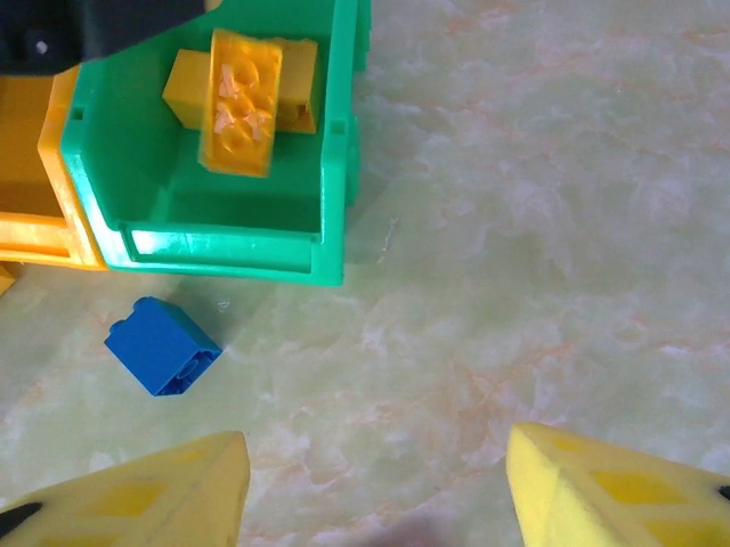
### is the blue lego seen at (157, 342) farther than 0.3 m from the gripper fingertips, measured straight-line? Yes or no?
no

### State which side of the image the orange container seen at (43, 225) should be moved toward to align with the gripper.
right

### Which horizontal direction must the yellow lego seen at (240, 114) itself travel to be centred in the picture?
right

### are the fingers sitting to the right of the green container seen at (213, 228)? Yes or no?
yes

